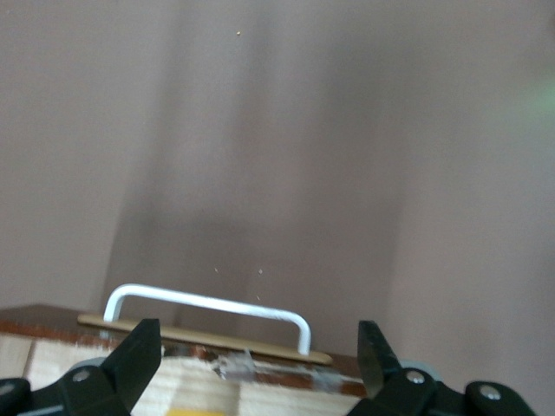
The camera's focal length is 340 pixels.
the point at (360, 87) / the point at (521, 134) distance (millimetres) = 228
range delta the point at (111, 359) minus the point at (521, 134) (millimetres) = -335
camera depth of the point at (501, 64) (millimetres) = 459
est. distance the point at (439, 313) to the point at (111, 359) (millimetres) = 414
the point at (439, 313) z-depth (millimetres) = 427
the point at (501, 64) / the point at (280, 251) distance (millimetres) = 398
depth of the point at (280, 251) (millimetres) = 426
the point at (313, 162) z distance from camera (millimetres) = 438
